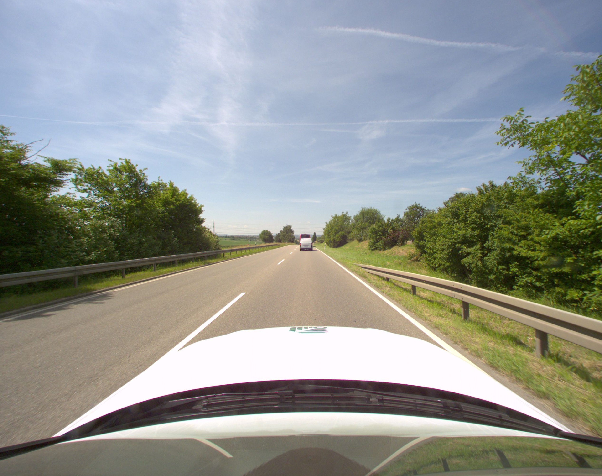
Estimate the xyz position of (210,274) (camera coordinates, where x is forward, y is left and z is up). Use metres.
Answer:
(10.80, 4.17, -1.67)

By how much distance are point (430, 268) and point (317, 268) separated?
6180 millimetres

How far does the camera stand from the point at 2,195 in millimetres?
8685

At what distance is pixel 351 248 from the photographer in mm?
36335

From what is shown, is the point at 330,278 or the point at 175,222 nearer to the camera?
the point at 330,278

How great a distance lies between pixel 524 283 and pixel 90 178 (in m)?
20.4

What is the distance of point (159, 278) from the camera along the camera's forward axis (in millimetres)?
10009

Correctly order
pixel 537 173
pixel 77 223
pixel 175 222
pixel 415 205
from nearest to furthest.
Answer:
pixel 537 173 < pixel 77 223 < pixel 175 222 < pixel 415 205

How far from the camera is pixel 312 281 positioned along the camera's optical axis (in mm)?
8413

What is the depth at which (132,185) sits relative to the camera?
574 inches

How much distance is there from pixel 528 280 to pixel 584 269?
1.16 metres

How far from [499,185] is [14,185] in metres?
18.1

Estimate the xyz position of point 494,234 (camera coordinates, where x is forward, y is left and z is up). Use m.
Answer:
(7.35, -6.25, 0.10)

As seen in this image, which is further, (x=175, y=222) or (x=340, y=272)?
(x=175, y=222)

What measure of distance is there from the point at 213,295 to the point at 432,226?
1082 cm

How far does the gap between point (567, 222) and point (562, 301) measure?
7.26ft

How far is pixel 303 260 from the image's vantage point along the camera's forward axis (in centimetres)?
1760

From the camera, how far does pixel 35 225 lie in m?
8.99

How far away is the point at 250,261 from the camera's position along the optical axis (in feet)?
57.5

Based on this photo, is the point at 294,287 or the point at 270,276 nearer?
the point at 294,287

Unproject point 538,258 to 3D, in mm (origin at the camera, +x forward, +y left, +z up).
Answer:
(6626, -6943, -611)

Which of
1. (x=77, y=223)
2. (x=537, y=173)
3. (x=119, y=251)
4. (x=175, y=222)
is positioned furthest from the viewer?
(x=175, y=222)

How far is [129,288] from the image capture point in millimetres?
7717
